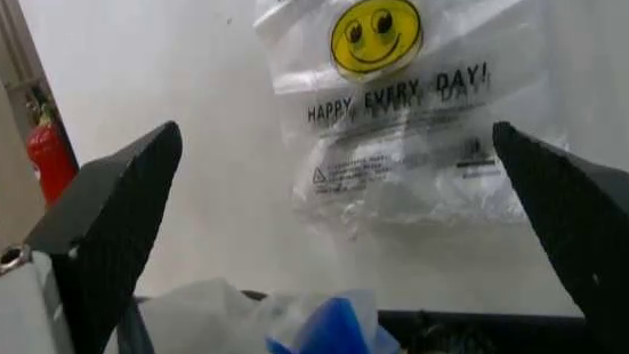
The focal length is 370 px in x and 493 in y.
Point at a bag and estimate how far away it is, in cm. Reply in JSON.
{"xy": [400, 24], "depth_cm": 39.5}
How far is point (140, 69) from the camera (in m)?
0.692
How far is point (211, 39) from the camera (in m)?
0.597
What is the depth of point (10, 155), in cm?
219.7
